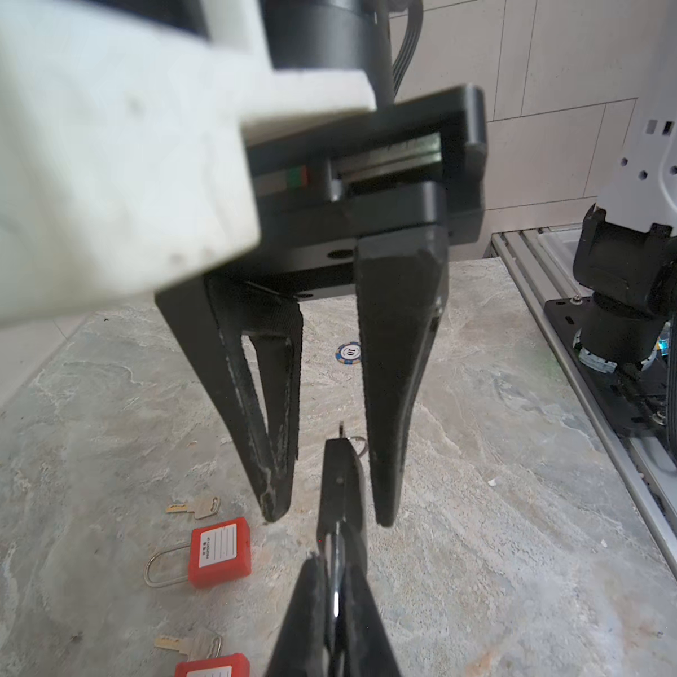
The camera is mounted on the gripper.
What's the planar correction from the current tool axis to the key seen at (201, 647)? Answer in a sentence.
Correction is 85 mm to the left and 208 mm down.

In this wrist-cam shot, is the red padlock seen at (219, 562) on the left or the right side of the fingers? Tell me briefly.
Left, no doubt.

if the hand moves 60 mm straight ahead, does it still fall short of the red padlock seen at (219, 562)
Yes.

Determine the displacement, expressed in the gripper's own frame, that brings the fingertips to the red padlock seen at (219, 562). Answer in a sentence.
In the end effector's own frame, reaching the red padlock seen at (219, 562) takes a move of 78 mm to the left, 179 mm down and 139 mm forward.

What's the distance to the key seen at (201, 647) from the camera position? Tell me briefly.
273 mm or so.

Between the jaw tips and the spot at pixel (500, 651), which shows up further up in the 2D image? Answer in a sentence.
In the 2D image, the jaw tips appear further up.

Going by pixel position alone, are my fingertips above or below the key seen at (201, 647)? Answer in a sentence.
The fingertips appear above the key seen at (201, 647) in the 2D image.

